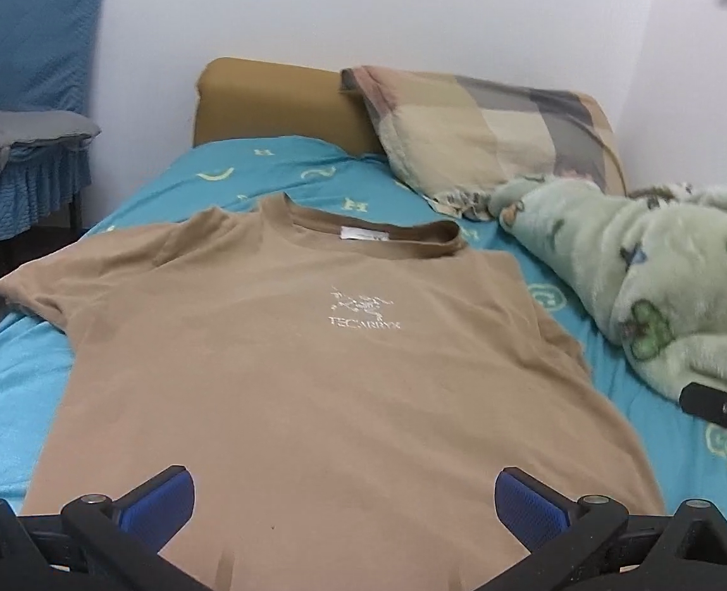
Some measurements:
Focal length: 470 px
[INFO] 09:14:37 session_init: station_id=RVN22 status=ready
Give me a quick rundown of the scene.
A tan short-sleeved T-shirt is spread out on a bed with a blue patterned sheet. Behind it are a plaid pillow and a brown padded-looking piece against the wall, with a fuzzy pale green blanket bunched up on the right. Two black gripper tips with blue pads show at the bottom of the frame.
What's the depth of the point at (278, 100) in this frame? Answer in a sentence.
The scene depth at the point at (278, 100) is 38.5 inches.
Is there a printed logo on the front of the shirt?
Yes, a white one.
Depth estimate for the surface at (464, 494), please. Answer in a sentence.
The depth of the surface at (464, 494) is 10.7 inches.
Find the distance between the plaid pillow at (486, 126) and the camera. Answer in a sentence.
Judging by eye, the plaid pillow at (486, 126) is 36.7 inches from the camera.
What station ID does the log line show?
RVN22
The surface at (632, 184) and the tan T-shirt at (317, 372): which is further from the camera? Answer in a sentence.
Looking at the surface at (632, 184) and the tan T-shirt at (317, 372), the one further back is the surface at (632, 184).
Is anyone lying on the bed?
No, there's nobody on the bed.
